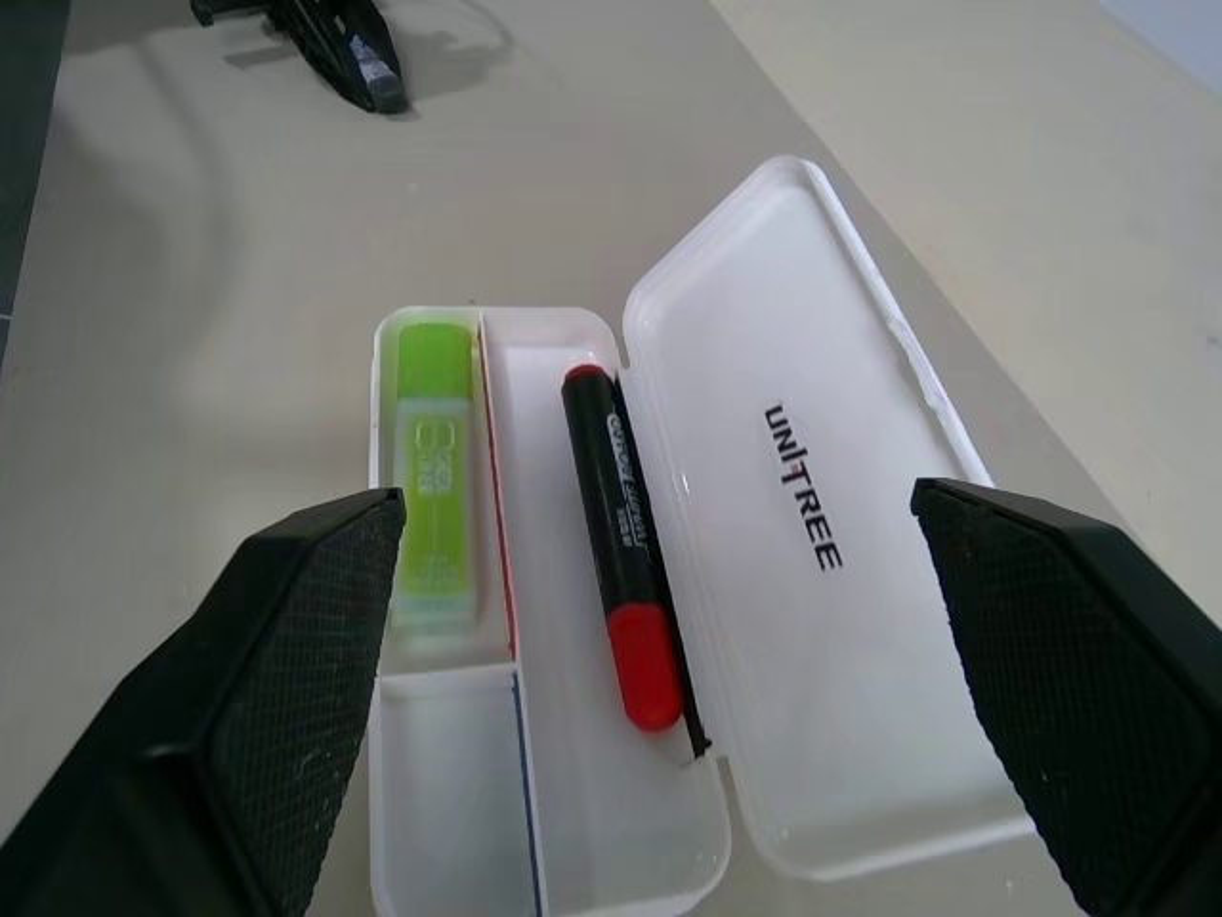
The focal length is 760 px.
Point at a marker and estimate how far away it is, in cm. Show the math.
Position in the image: (608, 476)
Endpoints: (594, 553), (648, 542)
Size in the image = sqrt((648 - 594)^2 + (553 - 542)^2) = 55 px
Real size: about 1.7 cm
Distance = focal length * real size / size in the image = 760 * 1.7 / 55 = 23.5 cm
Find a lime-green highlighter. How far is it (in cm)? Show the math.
Position in the image: (434, 574)
Endpoints: (394, 477), (472, 477)
Size in the image = 472 - 394 = 78 px
Real size: about 2.5 cm
Distance = focal length * real size / size in the image = 760 * 2.5 / 78 = 24.4 cm
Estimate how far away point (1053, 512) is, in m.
0.080
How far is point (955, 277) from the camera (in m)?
0.380
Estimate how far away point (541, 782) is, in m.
0.205
